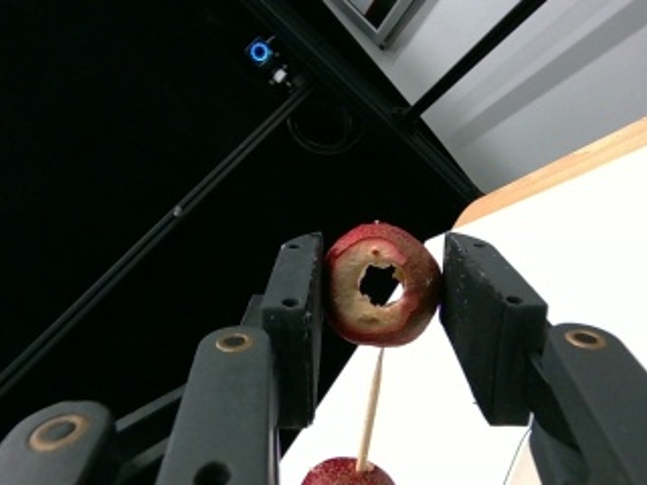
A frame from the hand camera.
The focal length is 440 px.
farther from camera (the point at (96,188) vs the point at (510,95)): The point at (510,95).
range offset the point at (49,241) behind the point at (510,439): 0.86 m.
distance from the point at (187,77) to the point at (49,241): 0.59 m.
the point at (314,156) camera depth: 1.43 m.
lens-to-point at (187,77) distance: 1.31 m.
sensor-to-point at (316,160) distance: 1.43 m.
3D dist the point at (510,95) to the point at (314,156): 0.76 m.
